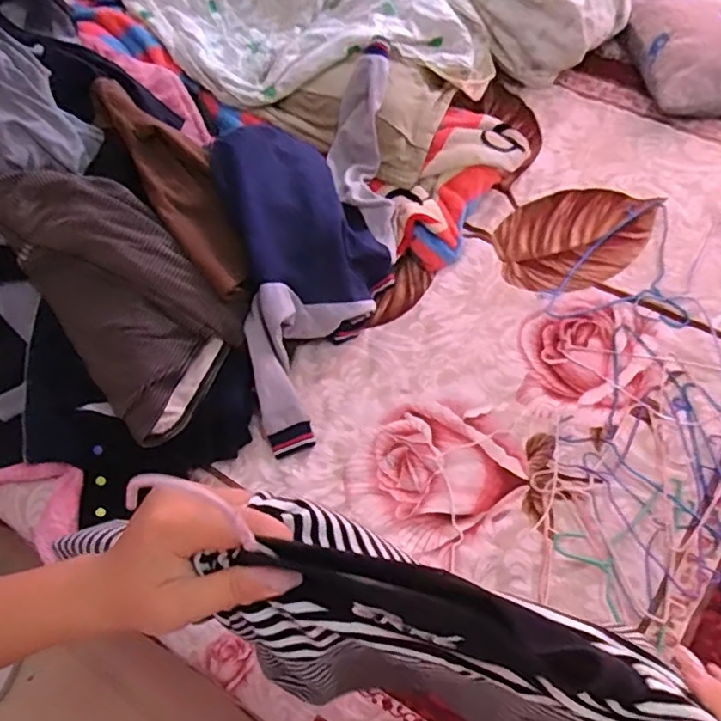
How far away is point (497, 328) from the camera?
1.211 metres

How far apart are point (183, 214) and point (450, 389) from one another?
22.10 inches

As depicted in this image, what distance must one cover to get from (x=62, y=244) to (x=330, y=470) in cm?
59.8

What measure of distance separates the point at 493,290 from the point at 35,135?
2.807ft

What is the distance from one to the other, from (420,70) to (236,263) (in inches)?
24.99

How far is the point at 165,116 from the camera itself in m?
1.303

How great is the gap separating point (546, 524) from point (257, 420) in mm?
520

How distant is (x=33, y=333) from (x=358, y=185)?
0.668 meters

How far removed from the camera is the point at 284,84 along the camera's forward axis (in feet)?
4.623

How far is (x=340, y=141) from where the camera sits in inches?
51.42

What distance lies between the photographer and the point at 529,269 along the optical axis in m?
1.294

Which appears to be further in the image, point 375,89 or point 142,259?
point 375,89

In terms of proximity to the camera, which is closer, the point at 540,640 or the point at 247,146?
the point at 540,640

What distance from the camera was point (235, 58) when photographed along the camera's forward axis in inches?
58.74

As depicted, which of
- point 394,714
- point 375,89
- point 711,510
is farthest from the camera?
point 375,89

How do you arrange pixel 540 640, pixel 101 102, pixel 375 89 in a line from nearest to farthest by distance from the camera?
pixel 540 640
pixel 101 102
pixel 375 89

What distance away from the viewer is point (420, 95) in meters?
1.402

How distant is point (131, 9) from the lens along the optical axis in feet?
4.692

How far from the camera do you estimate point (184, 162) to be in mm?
1077

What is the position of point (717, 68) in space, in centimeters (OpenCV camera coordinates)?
(77.4, -62.1, 150.2)

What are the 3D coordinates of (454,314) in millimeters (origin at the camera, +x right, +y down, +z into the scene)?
(178, -80, 1226)

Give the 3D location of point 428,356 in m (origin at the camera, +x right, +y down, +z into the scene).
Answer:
(0.125, -0.001, 1.176)

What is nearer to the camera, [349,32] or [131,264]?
[131,264]
